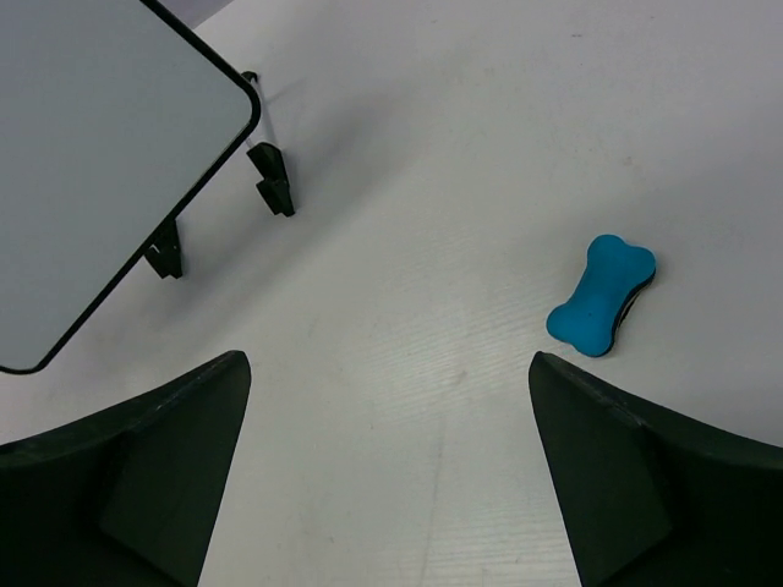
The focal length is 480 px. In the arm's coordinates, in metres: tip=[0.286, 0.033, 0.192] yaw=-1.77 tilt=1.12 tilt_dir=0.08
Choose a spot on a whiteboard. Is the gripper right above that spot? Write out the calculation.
Whiteboard: pixel (124, 113)
Spot straight below the gripper: (525, 368)
Gap right in the picture ≈ -0.201 m
Gap up in the picture ≈ 0.153 m
Picture right, in the arm's axes = (cos(yaw), sin(yaw)) = (cos(-1.77), sin(-1.77)) = (-0.198, -0.980)
Picture up, in the arm's axes = (-sin(yaw), cos(yaw)) = (0.980, -0.198)
Move = gap right · picture right + gap up · picture up = -0.201 · (-0.198, -0.980) + 0.153 · (0.980, -0.198) = (0.190, 0.167) m
New position = tip + move = (0.286, 0.033) + (0.190, 0.167) = (0.476, 0.200) m
Distance to move = √(0.190² + 0.167²) = 0.253 m
Lined up (within 0.02 m)? 0.253 ≥ 0.02, so no
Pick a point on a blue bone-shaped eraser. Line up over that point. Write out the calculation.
Blue bone-shaped eraser: pixel (620, 269)
Spot straight below the gripper: (525, 368)
Gap right in the picture ≈ 0.062 m
Gap up in the picture ≈ 0.055 m
Picture right, in the arm's axes = (cos(yaw), sin(yaw)) = (cos(-1.77), sin(-1.77)) = (-0.198, -0.980)
Picture up, in the arm's axes = (-sin(yaw), cos(yaw)) = (0.980, -0.198)
Move = gap right · picture right + gap up · picture up = 0.062 · (-0.198, -0.980) + 0.055 · (0.980, -0.198) = (0.042, -0.072) m
New position = tip + move = (0.286, 0.033) + (0.042, -0.072) = (0.328, -0.039) m
Distance to move = √(0.042² + (-0.072)²) = 0.083 m
Lined up to begin with (within 0.02 m)? 0.083 ≥ 0.02, so no
